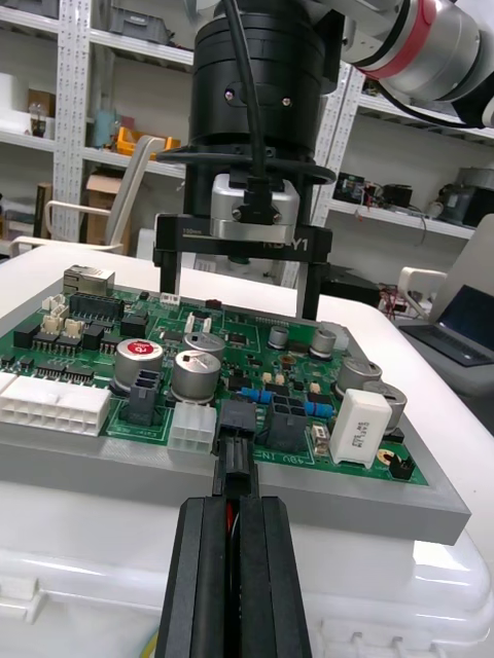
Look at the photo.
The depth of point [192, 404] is 143 mm.
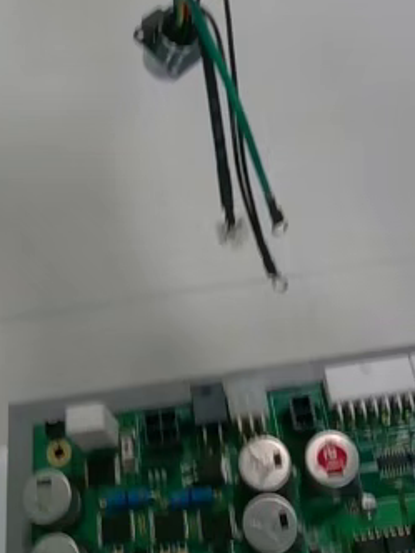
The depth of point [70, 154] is 523 mm.
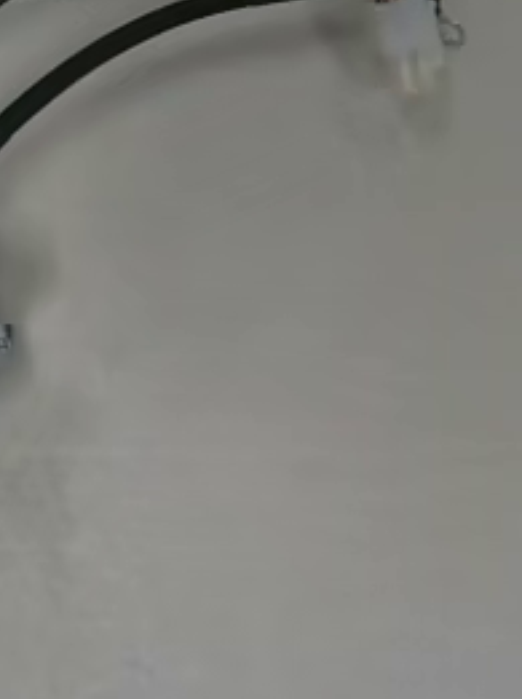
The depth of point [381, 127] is 221 mm.
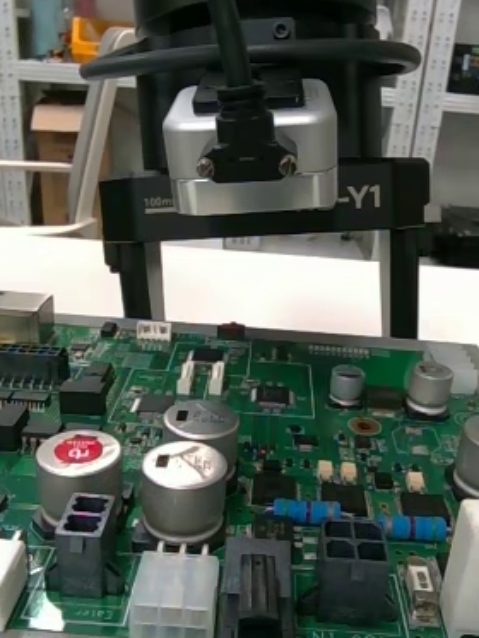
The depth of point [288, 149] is 155 mm.
